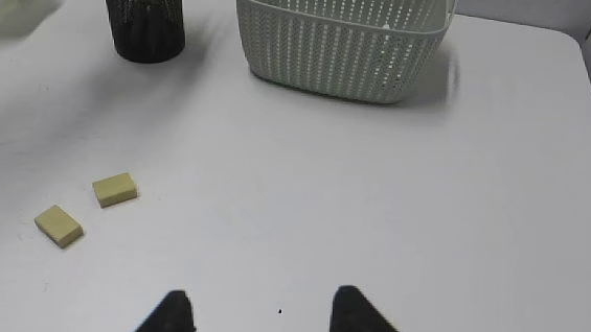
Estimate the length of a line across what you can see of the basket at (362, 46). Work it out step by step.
Real span ≈ 18.0 cm
Edge pixels: (243, 47), (436, 47)
Span in the image = 436 − 243 = 193 px
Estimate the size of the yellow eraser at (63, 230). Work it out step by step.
Real span ≈ 3.2 cm
Edge pixels: (45, 212), (73, 240)
Span in the image = √((73 − 45)² + (240 − 212)²) = 40 px
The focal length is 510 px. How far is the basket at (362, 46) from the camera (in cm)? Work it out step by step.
Depth = focal length × real span / span in the image = 510 × 18.0 / 193 = 47.6 cm
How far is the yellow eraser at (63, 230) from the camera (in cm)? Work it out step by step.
Depth = focal length × real span / span in the image = 510 × 3.2 / 40 = 40.8 cm
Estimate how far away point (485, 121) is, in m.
0.505
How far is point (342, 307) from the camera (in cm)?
10.7
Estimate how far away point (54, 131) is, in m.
0.463
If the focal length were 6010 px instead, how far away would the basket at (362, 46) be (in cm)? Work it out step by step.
Depth = focal length × real span / span in the image = 6010 × 18.0 / 193 = 560.5 cm
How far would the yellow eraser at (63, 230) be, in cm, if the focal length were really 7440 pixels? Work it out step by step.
Depth = focal length × real span / span in the image = 7440 × 3.2 / 40 = 595.2 cm
